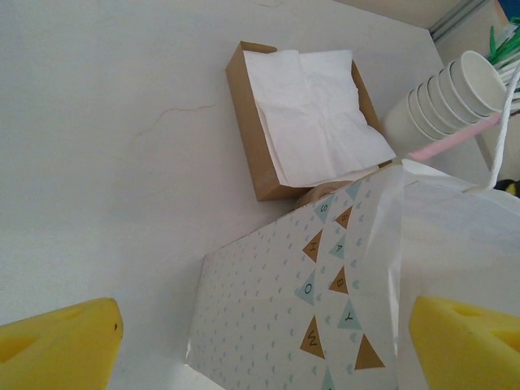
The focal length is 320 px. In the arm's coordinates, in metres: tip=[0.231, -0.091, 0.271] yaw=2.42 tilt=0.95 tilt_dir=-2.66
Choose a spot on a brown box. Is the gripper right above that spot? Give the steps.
Brown box: at (268, 187)
Spot straight below the gripper: (145, 329)
Gap right in the picture ≈ 0.117 m
Gap up in the picture ≈ 0.158 m
Picture right, in the arm's axes = (cos(yaw), sin(yaw)) = (cos(2.42), sin(2.42)) = (-0.751, 0.661)
Picture up, in the arm's axes = (-sin(yaw), cos(yaw)) = (-0.661, -0.751)
Move = gap right × picture right + gap up × picture up = 0.117 × (-0.751, 0.661) + 0.158 × (-0.661, -0.751) = (-0.192, -0.041) m
New position = tip + move = (0.231, -0.091) + (-0.192, -0.041) = (0.039, -0.132) m
Length of the move = √((-0.192)² + (-0.041)²) = 0.196 m
Lined up (within 0.02 m)? 0.196 ≥ 0.02, so no
